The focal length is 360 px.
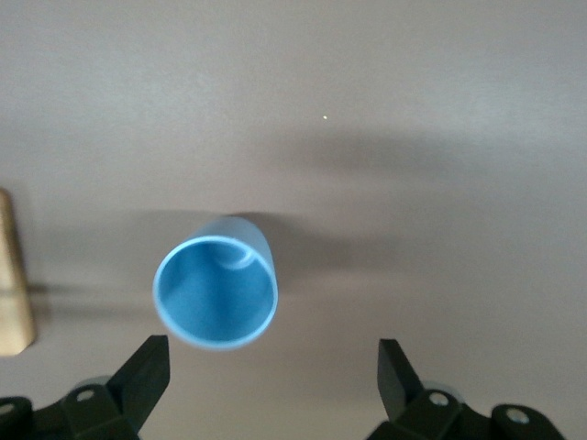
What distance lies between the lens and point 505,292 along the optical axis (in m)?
0.361

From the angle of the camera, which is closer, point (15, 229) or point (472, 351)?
point (15, 229)

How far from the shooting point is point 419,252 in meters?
0.342

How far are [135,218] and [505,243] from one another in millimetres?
351

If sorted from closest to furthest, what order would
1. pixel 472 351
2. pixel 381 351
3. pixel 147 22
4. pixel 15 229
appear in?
pixel 381 351
pixel 147 22
pixel 15 229
pixel 472 351

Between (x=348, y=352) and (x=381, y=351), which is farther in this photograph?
(x=348, y=352)

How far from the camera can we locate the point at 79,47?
0.909 ft

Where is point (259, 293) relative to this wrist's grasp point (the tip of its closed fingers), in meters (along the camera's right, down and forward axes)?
(-0.020, -0.006, 0.124)

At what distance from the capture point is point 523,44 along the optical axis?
0.978 ft

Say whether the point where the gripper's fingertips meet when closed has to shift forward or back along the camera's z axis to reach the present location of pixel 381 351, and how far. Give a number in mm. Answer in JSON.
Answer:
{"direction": "back", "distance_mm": 19}

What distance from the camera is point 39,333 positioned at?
1.115 ft

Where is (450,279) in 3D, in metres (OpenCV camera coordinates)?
(0.154, 0.055, 0.353)

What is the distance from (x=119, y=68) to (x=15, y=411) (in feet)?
0.862

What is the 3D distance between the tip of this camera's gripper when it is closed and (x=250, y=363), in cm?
21.9

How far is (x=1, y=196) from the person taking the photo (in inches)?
11.79

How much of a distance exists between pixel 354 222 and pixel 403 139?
0.279ft

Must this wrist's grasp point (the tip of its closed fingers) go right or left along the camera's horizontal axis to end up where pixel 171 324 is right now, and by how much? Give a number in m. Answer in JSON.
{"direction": "left", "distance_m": 0.073}

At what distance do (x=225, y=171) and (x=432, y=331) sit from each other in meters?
0.263

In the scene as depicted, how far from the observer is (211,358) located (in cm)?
36.0

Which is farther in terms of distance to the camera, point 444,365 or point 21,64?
point 444,365

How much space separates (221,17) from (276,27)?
4.4 centimetres

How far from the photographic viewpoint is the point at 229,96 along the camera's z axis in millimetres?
294

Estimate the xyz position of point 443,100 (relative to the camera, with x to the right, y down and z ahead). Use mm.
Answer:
(127, -107, 306)

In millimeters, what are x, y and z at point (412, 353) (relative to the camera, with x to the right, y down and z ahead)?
(122, 136, 373)

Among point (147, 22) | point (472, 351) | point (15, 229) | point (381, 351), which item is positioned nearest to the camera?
point (381, 351)

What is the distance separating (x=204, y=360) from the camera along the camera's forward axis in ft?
1.180

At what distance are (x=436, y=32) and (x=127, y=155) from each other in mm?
278
